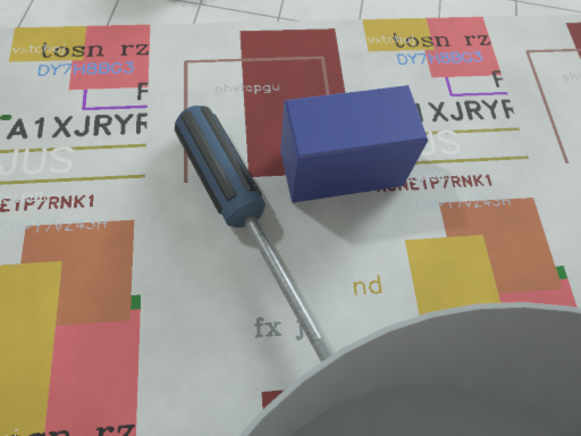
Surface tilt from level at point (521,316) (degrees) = 84
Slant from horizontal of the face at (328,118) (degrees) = 0
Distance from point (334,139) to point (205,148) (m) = 0.07
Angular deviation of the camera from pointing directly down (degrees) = 25
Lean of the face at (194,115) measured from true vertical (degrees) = 83
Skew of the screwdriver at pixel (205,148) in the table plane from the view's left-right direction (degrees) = 61
